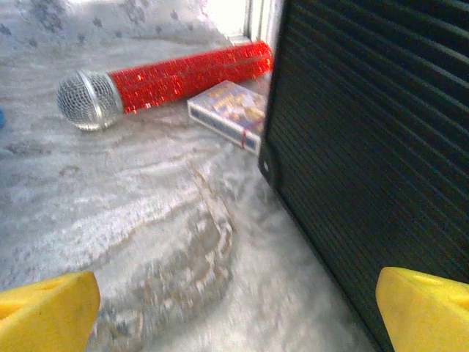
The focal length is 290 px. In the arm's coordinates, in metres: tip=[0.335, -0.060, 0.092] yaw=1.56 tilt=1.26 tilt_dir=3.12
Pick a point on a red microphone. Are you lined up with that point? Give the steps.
Red microphone: pixel (162, 77)
Where the gripper would land if lowered straight down: below the image
Error right in the image ≈ -0.068 m
Error up in the image ≈ 0.220 m
Image right, in the arm's axes = (cos(yaw), sin(yaw)) = (cos(1.56), sin(1.56)) = (0.011, 1.000)
Image up, in the arm's axes = (-sin(yaw), cos(yaw)) = (-1.000, 0.011)
Move = error right × image right + error up × image up = -0.068 × (0.011, 1.000) + 0.220 × (-1.000, 0.011) = (-0.221, -0.066) m
Target = tip + move = (0.335, -0.060) + (-0.221, -0.066) = (0.114, -0.126) m
Distance to move = √((-0.221)² + (-0.066)²) = 0.231 m
Lined up (within 0.02 m)? 0.231 ≥ 0.02, so no
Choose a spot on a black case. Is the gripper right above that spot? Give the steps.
Black case: pixel (381, 147)
Where the gripper would land if lowered straight down: below the image
Error right in the image ≈ 0.055 m
Error up in the image ≈ 0.043 m
Image right, in the arm's axes = (cos(yaw), sin(yaw)) = (cos(1.56), sin(1.56)) = (0.011, 1.000)
Image up, in the arm's axes = (-sin(yaw), cos(yaw)) = (-1.000, 0.011)
Move = error right × image right + error up × image up = 0.055 × (0.011, 1.000) + 0.043 × (-1.000, 0.011) = (-0.042, 0.055) m
Target = tip + move = (0.335, -0.060) + (-0.042, 0.055) = (0.293, -0.005) m
Distance to move = √((-0.042)² + 0.055²) = 0.069 m
Lined up (within 0.02 m)? 0.069 ≥ 0.02, so no
